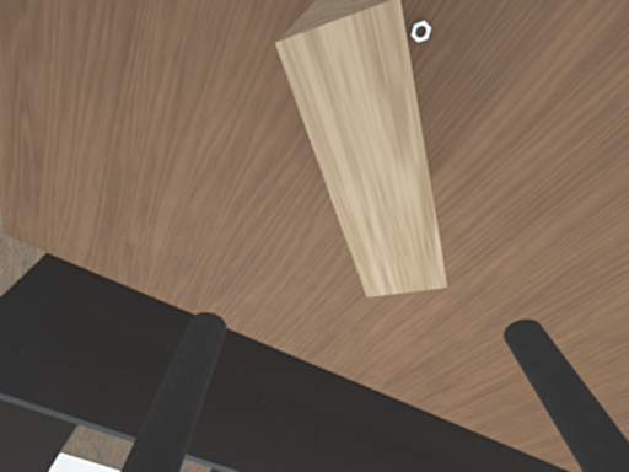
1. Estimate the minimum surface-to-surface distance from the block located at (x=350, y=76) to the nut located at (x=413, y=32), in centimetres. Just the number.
0.6
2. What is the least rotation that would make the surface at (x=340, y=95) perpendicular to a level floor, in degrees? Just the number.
90
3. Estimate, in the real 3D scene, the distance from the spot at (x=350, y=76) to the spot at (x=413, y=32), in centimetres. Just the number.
11.1
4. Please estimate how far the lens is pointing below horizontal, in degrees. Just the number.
50
